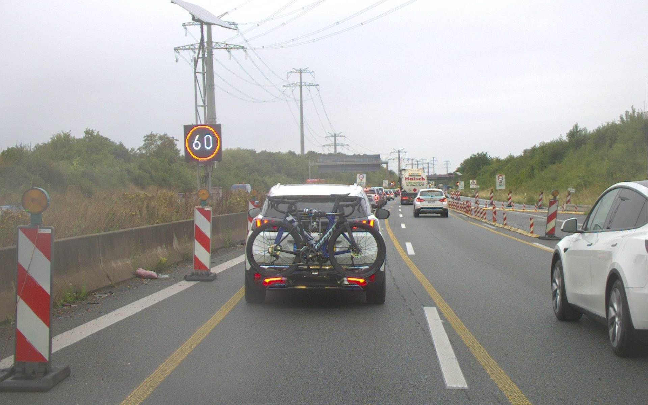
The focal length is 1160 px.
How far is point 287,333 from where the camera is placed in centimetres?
1197

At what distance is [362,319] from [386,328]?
751mm

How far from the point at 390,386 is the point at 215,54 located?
27.1m

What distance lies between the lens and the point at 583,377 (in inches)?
370

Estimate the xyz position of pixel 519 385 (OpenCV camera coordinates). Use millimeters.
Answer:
(1529, 1438, 8954)

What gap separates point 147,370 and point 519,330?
4.66 metres

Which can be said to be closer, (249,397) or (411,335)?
(249,397)

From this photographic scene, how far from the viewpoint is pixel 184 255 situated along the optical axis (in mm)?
22477

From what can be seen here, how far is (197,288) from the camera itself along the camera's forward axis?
17.5 metres

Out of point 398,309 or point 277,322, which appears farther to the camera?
point 398,309

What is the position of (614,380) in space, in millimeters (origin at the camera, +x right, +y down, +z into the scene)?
(2377, 1464, 9387)

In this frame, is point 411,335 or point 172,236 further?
point 172,236

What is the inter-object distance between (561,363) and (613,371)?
544 mm

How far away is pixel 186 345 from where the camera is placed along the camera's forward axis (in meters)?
11.2

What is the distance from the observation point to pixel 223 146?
3461cm

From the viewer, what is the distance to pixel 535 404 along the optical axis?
8.09 m

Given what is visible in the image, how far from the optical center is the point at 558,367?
984 centimetres

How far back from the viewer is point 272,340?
1151cm

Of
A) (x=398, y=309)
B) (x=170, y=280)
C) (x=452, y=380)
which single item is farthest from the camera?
(x=170, y=280)

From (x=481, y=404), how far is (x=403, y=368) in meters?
1.58

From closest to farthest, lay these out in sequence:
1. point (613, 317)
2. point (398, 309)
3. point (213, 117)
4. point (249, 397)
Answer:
point (249, 397) → point (613, 317) → point (398, 309) → point (213, 117)

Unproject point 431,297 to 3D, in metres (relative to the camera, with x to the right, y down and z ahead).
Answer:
(1.52, 1.37, 15.98)

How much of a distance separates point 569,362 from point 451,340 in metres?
1.77
